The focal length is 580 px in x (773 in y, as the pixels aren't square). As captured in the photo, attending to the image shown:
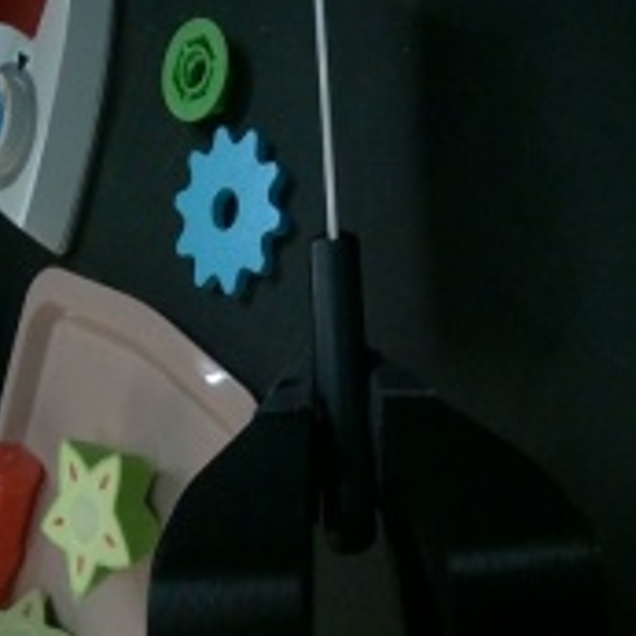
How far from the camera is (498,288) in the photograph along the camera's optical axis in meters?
0.182

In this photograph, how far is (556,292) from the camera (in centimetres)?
17.4

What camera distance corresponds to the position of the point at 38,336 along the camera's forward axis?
0.900 ft

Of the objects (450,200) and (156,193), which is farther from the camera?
(156,193)

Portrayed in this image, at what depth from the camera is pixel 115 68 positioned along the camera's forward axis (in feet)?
0.873

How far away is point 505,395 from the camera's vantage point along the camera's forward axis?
0.586 ft

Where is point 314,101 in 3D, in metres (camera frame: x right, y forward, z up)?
(-0.001, 0.216, 0.061)

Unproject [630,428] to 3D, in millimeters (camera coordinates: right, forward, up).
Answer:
(89, 163, -23)

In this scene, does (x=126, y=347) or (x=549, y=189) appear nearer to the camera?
(x=549, y=189)

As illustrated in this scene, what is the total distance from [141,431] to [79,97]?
11.7cm

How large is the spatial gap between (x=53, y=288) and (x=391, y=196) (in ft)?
0.530

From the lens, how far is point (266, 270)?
21.6 cm

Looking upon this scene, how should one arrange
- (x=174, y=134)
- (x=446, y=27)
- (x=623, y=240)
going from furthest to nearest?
1. (x=174, y=134)
2. (x=446, y=27)
3. (x=623, y=240)

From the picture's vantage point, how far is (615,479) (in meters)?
0.164

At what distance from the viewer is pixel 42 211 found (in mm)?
261

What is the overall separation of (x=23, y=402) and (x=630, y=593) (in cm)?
25.8

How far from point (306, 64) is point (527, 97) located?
3.24 inches

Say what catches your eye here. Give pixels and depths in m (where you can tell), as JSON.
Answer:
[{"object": "blue gear", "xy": [226, 215], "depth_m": 0.231}, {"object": "knife", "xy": [325, 68]}, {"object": "green ring", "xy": [204, 68]}, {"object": "black table", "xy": [575, 178], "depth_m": 0.174}]
